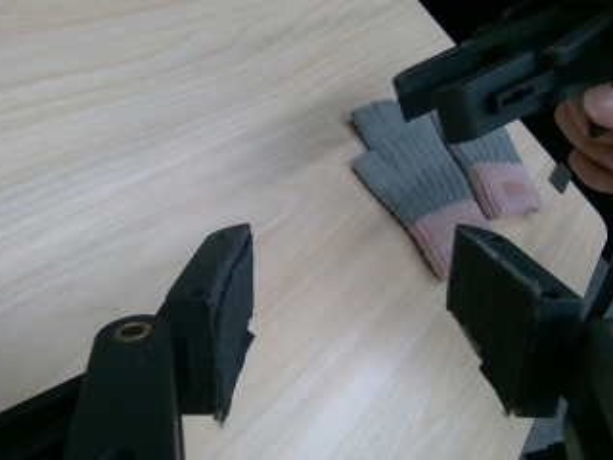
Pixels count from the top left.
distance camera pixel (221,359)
0.075m
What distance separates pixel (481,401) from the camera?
0.280m
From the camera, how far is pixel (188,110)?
0.273m
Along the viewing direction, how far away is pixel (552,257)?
0.385m
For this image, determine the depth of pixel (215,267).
0.081m
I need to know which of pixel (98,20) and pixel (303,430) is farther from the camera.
pixel (98,20)
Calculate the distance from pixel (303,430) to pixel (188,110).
0.206m
